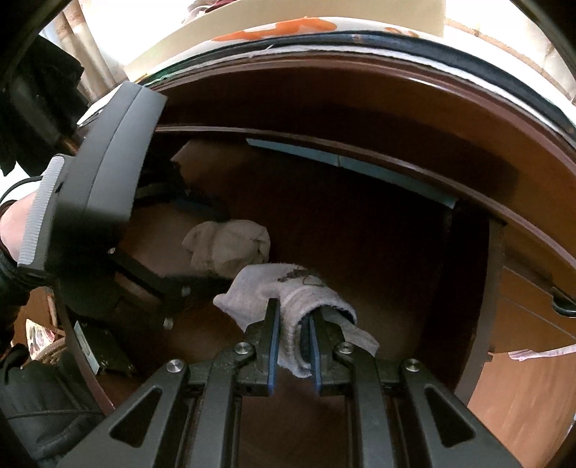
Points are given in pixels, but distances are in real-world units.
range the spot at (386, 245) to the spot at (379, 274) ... 26 mm
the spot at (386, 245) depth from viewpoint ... 172 mm
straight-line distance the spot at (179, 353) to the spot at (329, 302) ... 158 mm
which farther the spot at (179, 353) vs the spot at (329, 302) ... the spot at (179, 353)
